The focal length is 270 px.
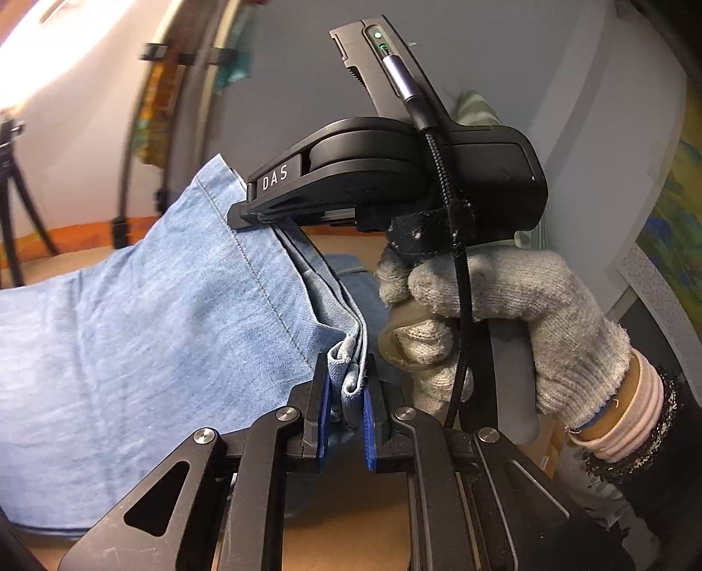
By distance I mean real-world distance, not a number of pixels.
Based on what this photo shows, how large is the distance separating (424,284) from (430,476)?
0.210 feet

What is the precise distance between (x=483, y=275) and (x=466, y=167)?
39mm

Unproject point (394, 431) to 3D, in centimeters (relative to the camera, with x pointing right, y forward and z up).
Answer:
(1.4, 7.3, -4.1)

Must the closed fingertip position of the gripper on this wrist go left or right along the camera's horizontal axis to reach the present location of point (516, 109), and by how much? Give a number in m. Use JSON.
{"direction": "right", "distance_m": 0.439}

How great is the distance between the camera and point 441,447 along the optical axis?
60mm

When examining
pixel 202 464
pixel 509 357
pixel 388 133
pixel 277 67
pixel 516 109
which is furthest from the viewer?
pixel 516 109

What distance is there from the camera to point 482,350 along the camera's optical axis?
0.101m

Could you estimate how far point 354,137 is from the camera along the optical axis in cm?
7.3

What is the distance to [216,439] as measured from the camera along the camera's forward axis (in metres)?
0.061

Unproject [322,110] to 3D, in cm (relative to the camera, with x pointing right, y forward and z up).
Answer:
(-4.7, 40.2, 32.7)

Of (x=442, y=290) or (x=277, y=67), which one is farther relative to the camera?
(x=277, y=67)

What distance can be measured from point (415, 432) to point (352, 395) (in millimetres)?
33

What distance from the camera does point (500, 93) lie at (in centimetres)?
44.3

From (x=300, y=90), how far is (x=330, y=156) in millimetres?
428

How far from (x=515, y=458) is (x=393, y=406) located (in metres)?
0.043

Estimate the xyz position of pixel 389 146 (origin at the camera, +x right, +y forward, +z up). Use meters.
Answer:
(0.012, 0.073, 0.045)

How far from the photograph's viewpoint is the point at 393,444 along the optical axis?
6.8cm

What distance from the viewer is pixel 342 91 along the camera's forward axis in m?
0.388

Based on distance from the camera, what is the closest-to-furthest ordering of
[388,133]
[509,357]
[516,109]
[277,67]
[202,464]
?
[202,464]
[388,133]
[509,357]
[277,67]
[516,109]

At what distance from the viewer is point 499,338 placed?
0.100 meters

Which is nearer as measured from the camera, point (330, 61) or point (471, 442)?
point (471, 442)

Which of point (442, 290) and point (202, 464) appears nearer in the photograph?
point (202, 464)

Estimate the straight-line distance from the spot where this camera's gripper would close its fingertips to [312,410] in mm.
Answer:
53

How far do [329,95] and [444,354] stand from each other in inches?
18.92

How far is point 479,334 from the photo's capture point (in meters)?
0.102

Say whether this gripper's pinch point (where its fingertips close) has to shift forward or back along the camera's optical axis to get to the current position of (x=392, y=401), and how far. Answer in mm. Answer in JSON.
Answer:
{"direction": "back", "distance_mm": 46}

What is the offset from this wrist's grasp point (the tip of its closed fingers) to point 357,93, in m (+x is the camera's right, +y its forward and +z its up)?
(0.017, 0.268, 0.404)
